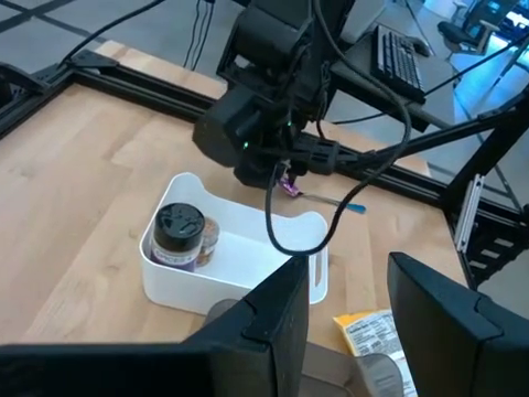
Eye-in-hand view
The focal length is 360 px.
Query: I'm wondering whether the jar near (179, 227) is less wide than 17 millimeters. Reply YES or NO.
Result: NO.
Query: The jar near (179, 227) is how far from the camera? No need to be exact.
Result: Around 327 millimeters.
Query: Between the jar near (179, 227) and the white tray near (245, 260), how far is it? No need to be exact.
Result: Around 151 millimeters.
